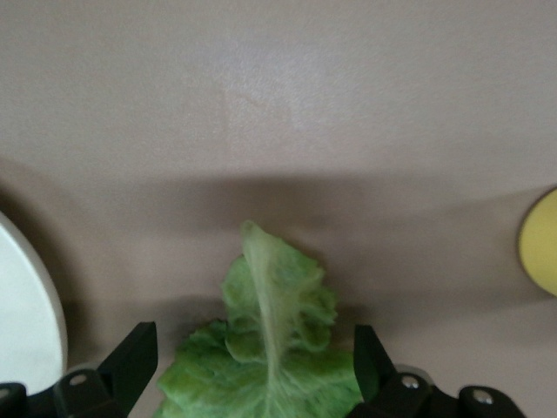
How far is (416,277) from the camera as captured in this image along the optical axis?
18.6 centimetres

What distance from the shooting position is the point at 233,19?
0.535ft

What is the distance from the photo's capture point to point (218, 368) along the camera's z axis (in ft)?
0.608

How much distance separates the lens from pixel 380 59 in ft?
0.543

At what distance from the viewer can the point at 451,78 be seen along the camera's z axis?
0.547 feet

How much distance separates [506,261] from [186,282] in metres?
0.178

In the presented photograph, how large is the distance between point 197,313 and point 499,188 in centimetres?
17.9

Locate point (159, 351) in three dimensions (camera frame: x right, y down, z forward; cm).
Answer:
(-7.1, 8.3, 19.7)

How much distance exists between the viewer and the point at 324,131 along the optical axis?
172 mm

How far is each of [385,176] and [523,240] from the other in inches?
3.16

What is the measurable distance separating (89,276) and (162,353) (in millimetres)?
61

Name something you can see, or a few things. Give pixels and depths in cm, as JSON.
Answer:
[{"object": "leaf", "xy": [271, 353], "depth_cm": 17.3}]

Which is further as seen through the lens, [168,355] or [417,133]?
[168,355]

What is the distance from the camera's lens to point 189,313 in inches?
7.57

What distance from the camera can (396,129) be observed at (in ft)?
0.563

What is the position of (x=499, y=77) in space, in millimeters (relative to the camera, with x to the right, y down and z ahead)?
(109, -66, 167)

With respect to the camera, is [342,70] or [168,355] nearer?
[342,70]
